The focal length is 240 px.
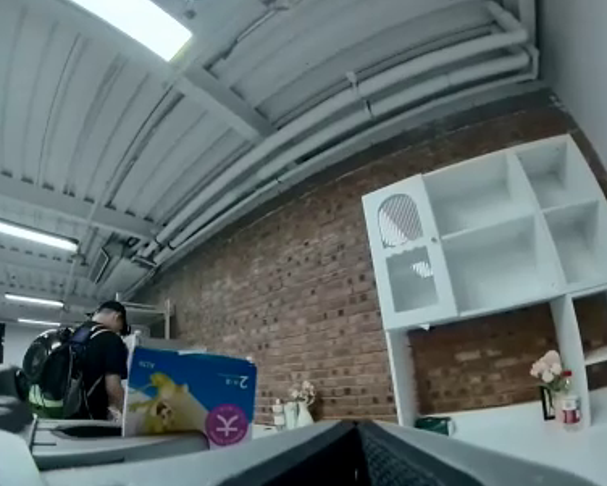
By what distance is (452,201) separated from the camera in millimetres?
1132

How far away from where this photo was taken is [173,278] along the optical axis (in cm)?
296.8

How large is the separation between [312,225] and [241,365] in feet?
5.354

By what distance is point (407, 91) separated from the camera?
127.6cm

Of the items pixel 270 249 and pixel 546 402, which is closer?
pixel 546 402

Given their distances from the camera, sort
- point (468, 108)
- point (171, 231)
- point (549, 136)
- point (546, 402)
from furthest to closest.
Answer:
point (171, 231), point (468, 108), point (549, 136), point (546, 402)

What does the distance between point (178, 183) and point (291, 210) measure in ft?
4.122

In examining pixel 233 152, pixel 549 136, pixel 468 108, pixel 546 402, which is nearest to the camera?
pixel 546 402

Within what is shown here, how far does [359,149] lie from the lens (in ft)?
5.759

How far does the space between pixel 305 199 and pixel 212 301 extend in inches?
51.09

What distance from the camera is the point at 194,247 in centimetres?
281.4

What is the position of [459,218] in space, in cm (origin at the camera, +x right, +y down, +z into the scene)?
(77.6, -15.4, 108.0)

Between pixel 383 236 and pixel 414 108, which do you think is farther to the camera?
pixel 414 108

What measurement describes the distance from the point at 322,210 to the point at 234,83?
108.4 centimetres

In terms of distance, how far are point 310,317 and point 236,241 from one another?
1135mm

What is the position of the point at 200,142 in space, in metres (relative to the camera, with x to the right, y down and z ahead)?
(-0.861, -0.843, 2.021)

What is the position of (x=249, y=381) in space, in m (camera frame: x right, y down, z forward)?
(-0.043, 0.098, 0.159)

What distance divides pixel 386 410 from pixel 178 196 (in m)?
2.686

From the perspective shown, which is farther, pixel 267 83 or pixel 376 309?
pixel 267 83

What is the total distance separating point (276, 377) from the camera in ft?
5.046

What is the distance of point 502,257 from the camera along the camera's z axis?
886mm

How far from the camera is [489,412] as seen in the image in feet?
2.197

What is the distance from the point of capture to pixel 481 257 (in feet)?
3.112
